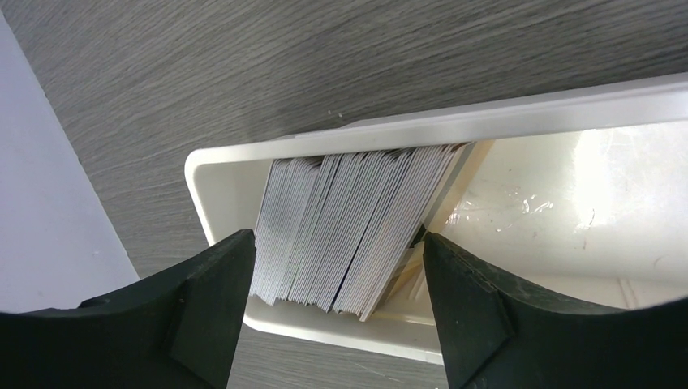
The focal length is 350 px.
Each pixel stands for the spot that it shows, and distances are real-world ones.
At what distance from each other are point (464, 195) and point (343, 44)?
0.309ft

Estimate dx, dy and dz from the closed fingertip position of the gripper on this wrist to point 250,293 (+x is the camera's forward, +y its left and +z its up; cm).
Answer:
(3.2, 4.5, -3.3)

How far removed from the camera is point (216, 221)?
0.563ft

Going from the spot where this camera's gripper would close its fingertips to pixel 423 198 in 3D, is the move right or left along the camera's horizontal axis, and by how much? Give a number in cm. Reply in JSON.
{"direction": "right", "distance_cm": 2.9}

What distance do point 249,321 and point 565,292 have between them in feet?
0.506

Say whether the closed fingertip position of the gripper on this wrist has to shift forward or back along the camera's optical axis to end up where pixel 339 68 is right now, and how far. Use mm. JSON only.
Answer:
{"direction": "forward", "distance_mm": 27}

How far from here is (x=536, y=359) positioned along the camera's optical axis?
63 millimetres

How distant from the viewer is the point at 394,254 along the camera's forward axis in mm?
130

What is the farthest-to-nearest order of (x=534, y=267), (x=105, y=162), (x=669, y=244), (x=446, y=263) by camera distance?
(x=105, y=162) > (x=534, y=267) > (x=669, y=244) > (x=446, y=263)

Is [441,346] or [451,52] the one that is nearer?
[441,346]

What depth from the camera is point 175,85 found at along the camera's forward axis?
0.233 metres

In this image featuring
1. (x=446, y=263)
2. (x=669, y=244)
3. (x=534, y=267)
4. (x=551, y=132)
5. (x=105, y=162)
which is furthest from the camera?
(x=105, y=162)

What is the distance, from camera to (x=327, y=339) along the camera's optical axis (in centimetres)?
16.1

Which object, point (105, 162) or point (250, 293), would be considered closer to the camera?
point (250, 293)

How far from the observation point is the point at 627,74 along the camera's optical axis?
127 millimetres

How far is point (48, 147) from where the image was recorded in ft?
1.135

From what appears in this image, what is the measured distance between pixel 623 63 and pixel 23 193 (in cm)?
46.6

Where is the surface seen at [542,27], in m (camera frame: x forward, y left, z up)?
(0.133, -0.076, 0.064)

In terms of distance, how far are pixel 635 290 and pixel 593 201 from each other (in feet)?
0.144

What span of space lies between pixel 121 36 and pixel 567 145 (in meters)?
0.279

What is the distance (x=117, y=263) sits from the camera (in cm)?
37.2

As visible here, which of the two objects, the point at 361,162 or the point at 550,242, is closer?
the point at 361,162

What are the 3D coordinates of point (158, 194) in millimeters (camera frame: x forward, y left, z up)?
(289, 153, 1)

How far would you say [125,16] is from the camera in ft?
0.757

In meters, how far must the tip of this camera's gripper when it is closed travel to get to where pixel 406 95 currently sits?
0.076

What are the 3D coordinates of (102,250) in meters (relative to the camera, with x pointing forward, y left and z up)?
(0.376, 0.262, -0.059)

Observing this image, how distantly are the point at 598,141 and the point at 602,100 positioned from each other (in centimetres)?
7.4
